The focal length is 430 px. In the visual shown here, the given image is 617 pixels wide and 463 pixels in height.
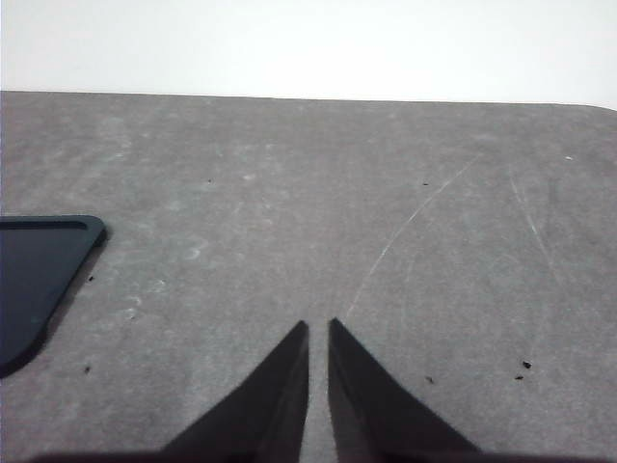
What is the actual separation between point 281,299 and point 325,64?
471 millimetres

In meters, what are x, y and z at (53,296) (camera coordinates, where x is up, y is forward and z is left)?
(-0.044, 0.288, 0.173)

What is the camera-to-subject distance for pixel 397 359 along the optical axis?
26.5 centimetres

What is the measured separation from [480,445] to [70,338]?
0.243 m

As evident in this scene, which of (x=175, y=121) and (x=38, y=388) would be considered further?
(x=175, y=121)

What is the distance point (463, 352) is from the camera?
0.272m

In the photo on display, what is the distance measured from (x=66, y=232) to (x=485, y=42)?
0.611 m

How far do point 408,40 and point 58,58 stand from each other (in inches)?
20.63

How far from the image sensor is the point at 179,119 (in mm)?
602

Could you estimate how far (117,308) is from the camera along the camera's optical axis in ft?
0.958

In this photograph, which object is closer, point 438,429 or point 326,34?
point 438,429

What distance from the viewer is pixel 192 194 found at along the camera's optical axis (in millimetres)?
426

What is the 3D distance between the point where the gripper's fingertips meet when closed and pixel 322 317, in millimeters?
171

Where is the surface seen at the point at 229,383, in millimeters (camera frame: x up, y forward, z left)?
(-86, 246, 49)

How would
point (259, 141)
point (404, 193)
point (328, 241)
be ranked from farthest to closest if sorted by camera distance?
1. point (259, 141)
2. point (404, 193)
3. point (328, 241)

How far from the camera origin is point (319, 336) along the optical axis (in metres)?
0.278

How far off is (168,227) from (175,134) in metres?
0.218

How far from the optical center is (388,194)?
442 mm

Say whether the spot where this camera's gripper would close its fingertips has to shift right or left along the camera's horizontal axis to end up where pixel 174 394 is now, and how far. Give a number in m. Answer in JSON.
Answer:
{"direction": "left", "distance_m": 0.079}

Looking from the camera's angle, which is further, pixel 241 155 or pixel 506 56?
pixel 506 56

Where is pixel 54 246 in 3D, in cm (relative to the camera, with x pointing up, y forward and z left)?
(-1.3, 34.0, 20.3)

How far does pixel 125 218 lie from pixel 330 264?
188 millimetres

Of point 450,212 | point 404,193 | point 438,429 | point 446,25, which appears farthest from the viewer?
point 446,25

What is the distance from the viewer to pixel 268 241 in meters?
0.364

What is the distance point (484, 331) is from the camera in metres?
0.288

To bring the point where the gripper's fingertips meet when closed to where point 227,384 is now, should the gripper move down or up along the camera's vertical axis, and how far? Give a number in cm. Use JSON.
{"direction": "down", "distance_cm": 5.7}

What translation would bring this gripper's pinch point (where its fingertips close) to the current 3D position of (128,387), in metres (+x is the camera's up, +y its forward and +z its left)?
(-0.057, 0.118, 0.104)
